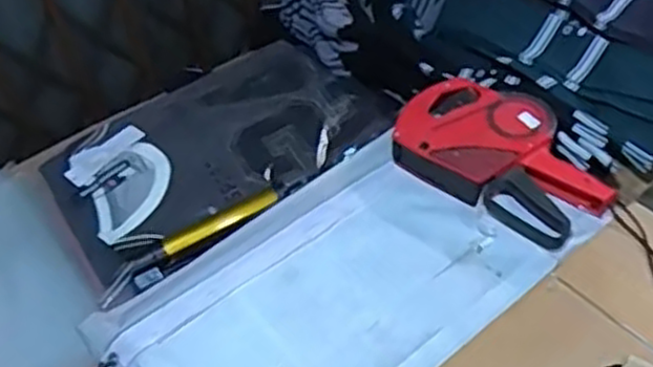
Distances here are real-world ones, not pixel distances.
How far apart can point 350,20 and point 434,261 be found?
404mm

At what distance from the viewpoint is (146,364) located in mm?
699

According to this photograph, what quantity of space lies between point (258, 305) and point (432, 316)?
160 mm

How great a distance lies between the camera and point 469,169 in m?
0.77

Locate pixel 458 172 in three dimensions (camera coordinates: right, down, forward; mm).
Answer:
(131, -11, 774)

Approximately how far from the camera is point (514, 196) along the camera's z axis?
2.531 feet

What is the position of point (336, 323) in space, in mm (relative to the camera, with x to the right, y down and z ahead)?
(9, 127, 707)

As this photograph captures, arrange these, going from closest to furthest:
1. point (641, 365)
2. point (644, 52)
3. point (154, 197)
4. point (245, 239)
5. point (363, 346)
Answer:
point (641, 365) < point (363, 346) < point (245, 239) < point (154, 197) < point (644, 52)

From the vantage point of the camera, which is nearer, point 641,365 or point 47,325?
point 641,365

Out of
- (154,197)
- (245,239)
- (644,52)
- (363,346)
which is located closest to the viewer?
(363,346)

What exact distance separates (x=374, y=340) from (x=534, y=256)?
0.18m

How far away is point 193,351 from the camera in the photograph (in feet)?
2.29

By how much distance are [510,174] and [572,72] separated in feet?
0.97

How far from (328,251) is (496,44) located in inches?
17.28

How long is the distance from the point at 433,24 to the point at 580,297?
0.54 meters

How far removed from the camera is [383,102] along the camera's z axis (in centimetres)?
98.0

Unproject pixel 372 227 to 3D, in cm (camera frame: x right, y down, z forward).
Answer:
(4.6, 4.4, 78.9)

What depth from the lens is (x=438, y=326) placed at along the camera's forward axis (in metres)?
0.70

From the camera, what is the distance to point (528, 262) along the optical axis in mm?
743

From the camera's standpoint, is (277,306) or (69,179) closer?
(277,306)

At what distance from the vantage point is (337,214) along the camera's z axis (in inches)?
31.59

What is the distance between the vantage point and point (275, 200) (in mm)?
843

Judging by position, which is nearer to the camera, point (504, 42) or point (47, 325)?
point (47, 325)
